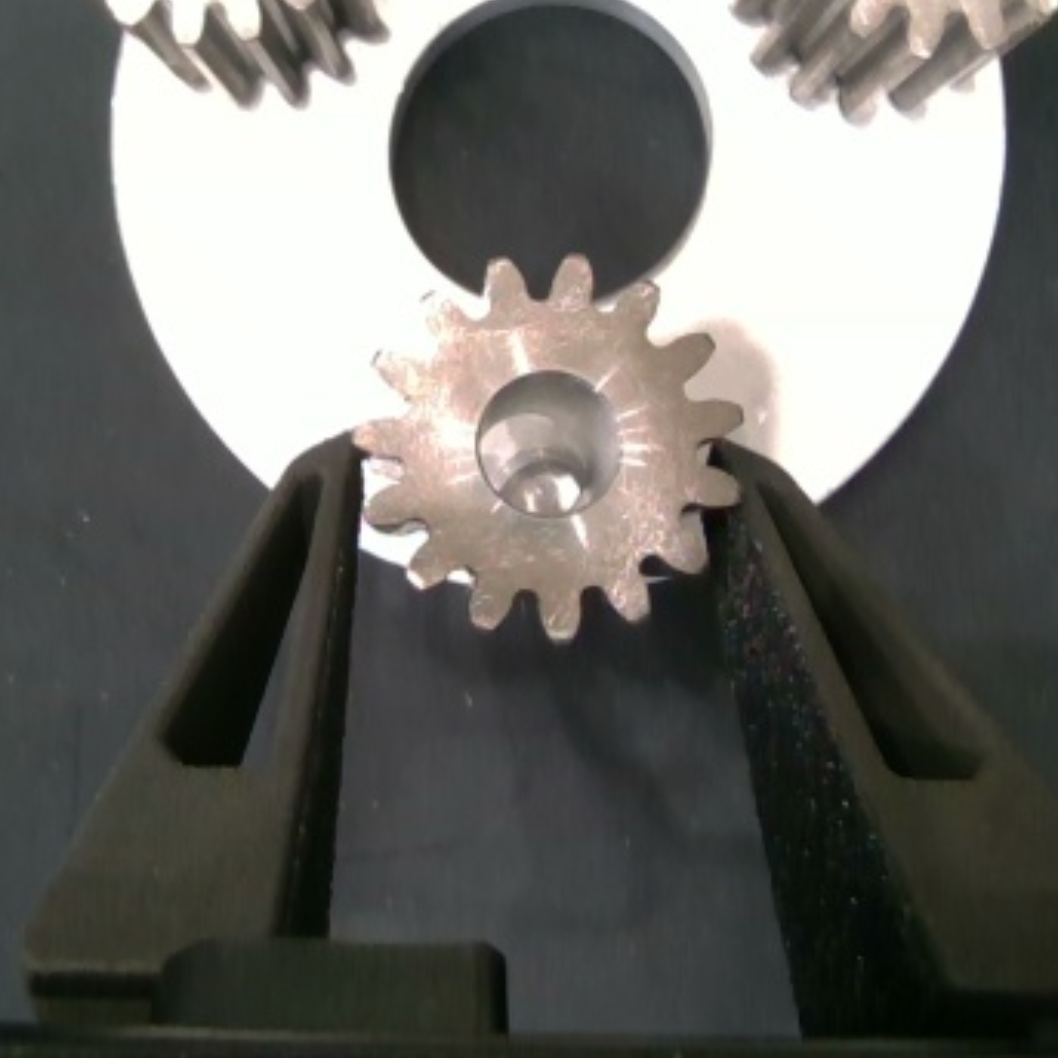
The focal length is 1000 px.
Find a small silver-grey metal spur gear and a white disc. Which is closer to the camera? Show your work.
Small silver-grey metal spur gear: pixel (547, 442), depth ≈ 11.6 cm
White disc: pixel (822, 269), depth ≈ 15.3 cm
Compare the depths: 11.6 < 15.3
Closer to the camera: small silver-grey metal spur gear
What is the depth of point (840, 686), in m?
0.085
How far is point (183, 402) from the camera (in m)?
0.167
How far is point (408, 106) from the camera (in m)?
0.161
